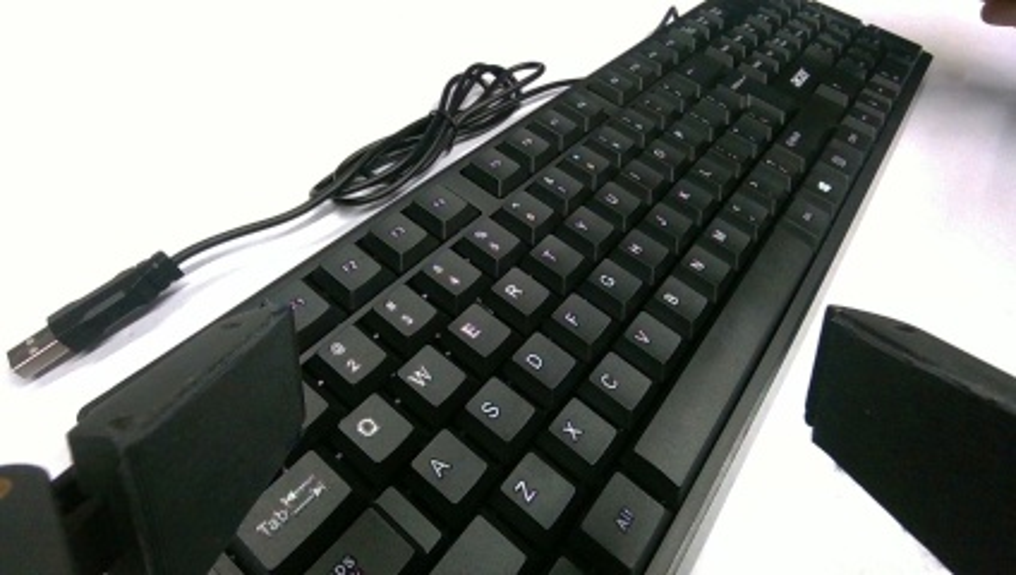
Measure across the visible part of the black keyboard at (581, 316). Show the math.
True span ≈ 13.0 cm
Opposite edges: (376, 214), (758, 404)
Span in the image = √((758 − 376)² + (404 − 214)²) = 427 px
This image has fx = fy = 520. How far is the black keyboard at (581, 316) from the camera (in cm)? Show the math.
Depth = focal length × true span / span in the image = 520 × 13.0 / 427 = 15.8 cm
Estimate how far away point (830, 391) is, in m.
0.077
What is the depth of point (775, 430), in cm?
15.9
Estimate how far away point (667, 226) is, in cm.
18.2
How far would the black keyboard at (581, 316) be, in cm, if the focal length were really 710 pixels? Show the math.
Depth = focal length × true span / span in the image = 710 × 13.0 / 427 = 21.6 cm
